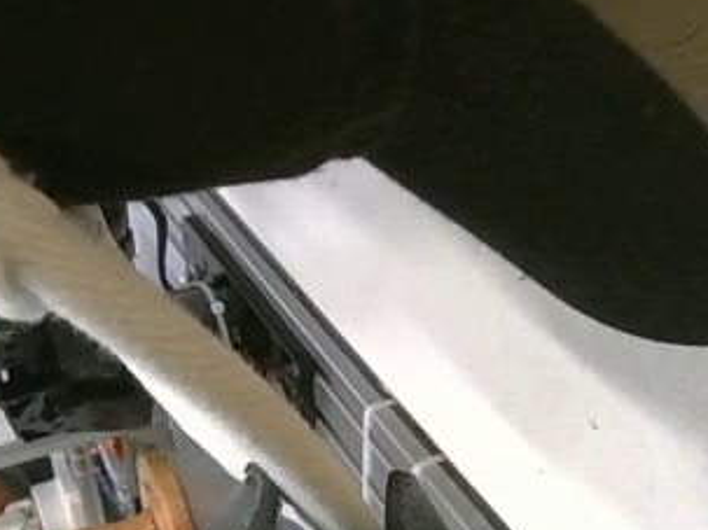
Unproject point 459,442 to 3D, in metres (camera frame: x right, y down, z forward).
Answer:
(0.039, 0.066, 0.335)

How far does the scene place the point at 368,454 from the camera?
0.420 m

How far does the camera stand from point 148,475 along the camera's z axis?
3.001 feet

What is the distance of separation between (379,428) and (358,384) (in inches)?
0.97

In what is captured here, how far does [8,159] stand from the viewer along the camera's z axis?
0.250 ft

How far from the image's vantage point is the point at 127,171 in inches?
3.16

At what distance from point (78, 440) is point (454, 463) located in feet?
0.979

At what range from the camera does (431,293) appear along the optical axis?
33.0cm

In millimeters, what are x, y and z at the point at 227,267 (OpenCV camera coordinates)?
(-74, 3, 544)

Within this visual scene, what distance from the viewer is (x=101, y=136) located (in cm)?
7.4

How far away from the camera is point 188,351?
99 millimetres

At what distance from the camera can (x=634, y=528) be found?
24.8 centimetres

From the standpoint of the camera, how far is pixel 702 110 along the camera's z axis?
198 millimetres

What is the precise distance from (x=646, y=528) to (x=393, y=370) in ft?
0.485

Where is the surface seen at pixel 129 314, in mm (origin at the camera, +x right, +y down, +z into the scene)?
(-22, 5, 91)
